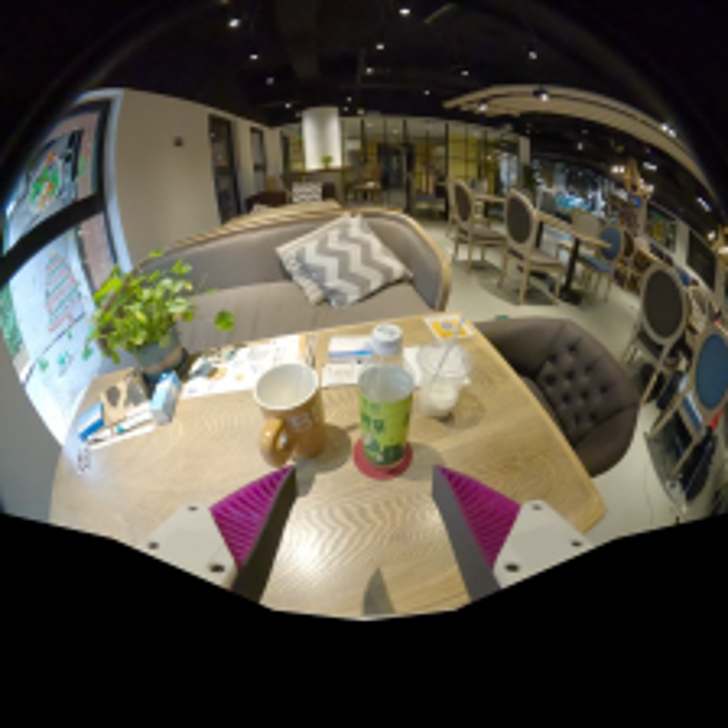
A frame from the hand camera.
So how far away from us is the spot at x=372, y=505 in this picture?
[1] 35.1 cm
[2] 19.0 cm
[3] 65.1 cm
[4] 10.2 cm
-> [1]
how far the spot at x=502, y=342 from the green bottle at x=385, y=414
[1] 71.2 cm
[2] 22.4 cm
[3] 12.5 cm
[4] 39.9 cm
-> [1]
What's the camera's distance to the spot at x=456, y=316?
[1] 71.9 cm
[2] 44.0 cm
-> [1]
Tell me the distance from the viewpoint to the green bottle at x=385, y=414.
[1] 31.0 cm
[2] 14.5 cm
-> [1]
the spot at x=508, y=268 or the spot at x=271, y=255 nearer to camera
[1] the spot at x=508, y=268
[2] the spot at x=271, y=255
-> [2]
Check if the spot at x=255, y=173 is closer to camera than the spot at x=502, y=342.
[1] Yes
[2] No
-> [2]
